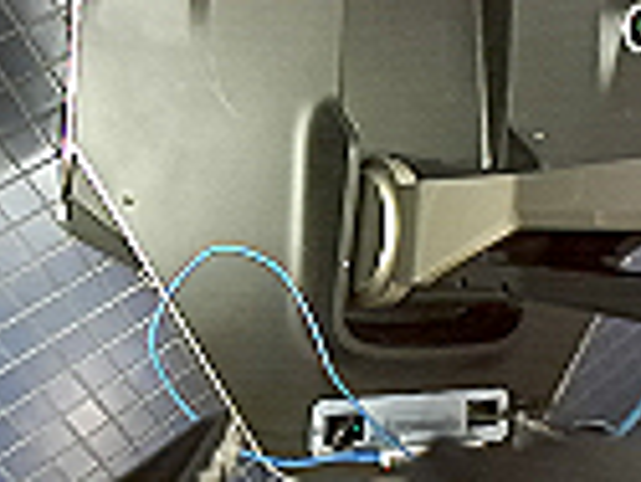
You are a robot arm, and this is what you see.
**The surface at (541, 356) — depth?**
~512 millimetres

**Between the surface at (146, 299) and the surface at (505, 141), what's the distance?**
~514 millimetres

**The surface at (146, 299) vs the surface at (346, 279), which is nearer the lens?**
The surface at (346, 279)

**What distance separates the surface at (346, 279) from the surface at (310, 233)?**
~50 millimetres

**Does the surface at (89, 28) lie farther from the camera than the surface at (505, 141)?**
No

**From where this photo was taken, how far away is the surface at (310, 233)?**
~397 millimetres

